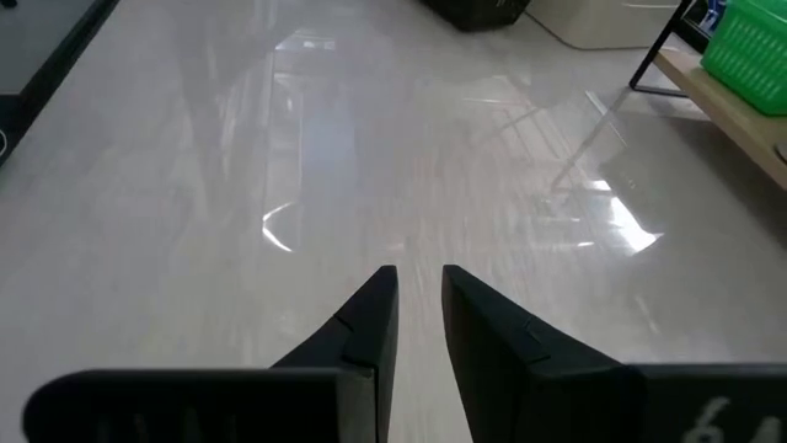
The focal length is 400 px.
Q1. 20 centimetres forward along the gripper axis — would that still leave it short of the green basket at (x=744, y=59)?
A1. Yep.

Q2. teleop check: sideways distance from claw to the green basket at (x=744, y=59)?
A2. Right 31.7 centimetres.

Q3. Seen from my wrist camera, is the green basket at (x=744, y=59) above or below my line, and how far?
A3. Up 6.9 centimetres.

